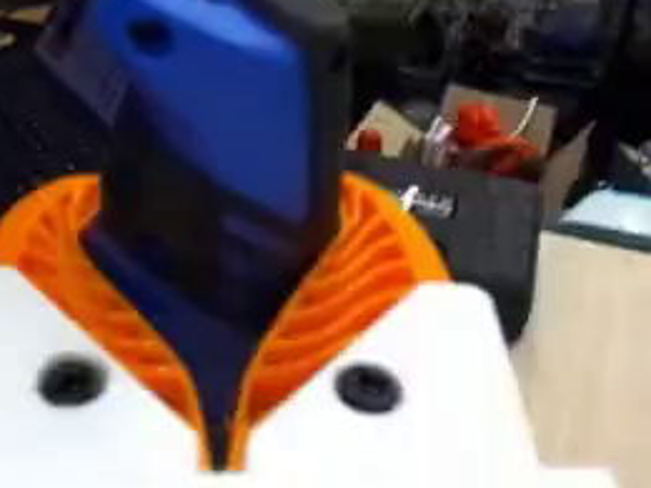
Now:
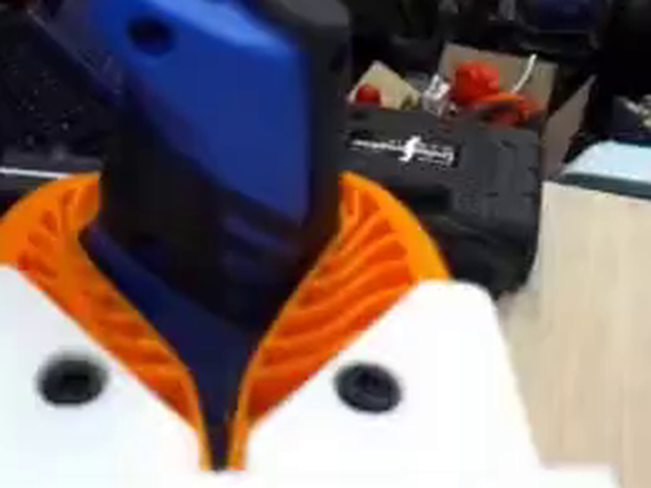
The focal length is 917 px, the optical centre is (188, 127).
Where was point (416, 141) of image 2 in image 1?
[415, 191]
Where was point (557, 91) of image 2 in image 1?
[557, 134]
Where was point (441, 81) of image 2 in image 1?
[443, 122]
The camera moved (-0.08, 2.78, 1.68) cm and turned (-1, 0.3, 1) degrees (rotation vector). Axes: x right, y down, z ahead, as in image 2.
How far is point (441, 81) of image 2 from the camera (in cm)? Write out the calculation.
Same point in image 1: (443, 122)
Lens distortion: small
Corrected for the turn = (443, 122) rotated by (1, -0.3, -1) degrees = (438, 102)
Parallax in y = 102 − 81 = 21 px
Pixels from centre = 102 − 127 = -25 px
Depth = (focal length × move down − pixels from centre × move ahead) ÷ parallax = (917 × 2.78 − (-25) × 1.68) ÷ 21 = (2549.26 − (-42)) ÷ 21 = 2591.26 ÷ 21 = 123.4 cm
